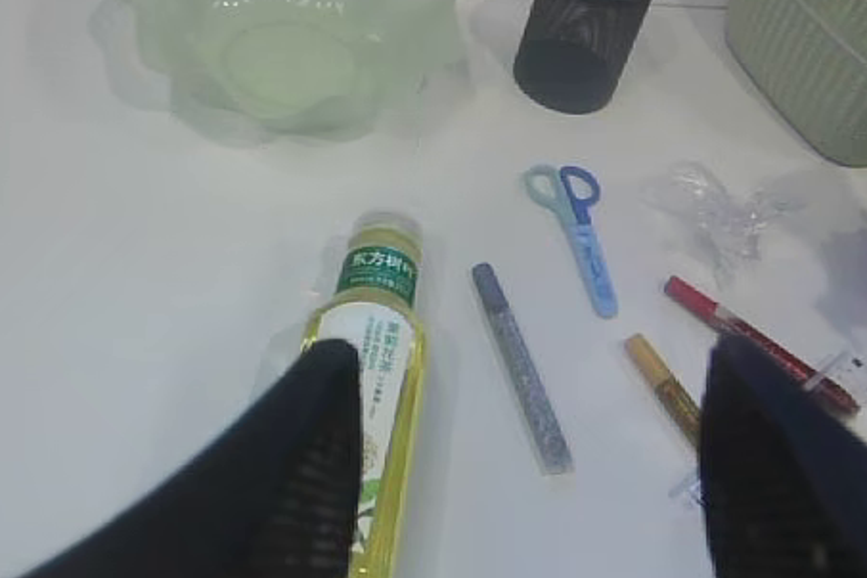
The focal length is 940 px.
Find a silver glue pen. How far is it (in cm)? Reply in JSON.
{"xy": [513, 341], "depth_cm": 51.8}
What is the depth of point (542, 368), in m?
0.521
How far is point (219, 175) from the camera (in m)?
0.565
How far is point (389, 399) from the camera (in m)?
0.418
